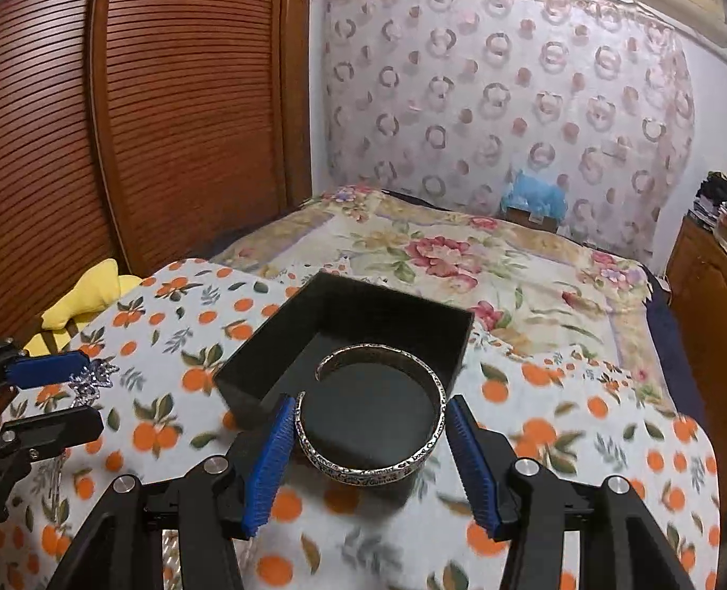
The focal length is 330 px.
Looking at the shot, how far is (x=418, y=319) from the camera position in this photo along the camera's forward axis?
239mm

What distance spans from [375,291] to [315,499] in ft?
0.50

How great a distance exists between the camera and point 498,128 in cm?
159.9

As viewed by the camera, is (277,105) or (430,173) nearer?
(277,105)

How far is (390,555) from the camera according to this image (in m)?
0.14

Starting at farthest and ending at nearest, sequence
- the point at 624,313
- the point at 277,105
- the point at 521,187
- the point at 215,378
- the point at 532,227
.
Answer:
1. the point at 521,187
2. the point at 532,227
3. the point at 277,105
4. the point at 624,313
5. the point at 215,378

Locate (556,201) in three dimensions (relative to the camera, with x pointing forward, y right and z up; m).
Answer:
(1.577, 1.084, 0.554)

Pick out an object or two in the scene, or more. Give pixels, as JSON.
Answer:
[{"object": "engraved silver cuff bangle", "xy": [373, 475]}]

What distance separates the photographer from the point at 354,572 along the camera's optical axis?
0.429 ft

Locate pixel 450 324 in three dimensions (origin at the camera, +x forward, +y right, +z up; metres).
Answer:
(0.227, 0.062, -0.021)

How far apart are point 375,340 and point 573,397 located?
173mm

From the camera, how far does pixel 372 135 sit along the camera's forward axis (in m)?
1.96

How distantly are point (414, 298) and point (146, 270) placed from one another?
883 mm

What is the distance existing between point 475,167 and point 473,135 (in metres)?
0.20

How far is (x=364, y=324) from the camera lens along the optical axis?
0.26 m

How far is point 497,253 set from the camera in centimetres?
104.8

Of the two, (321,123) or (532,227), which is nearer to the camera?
(532,227)

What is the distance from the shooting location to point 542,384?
230 millimetres
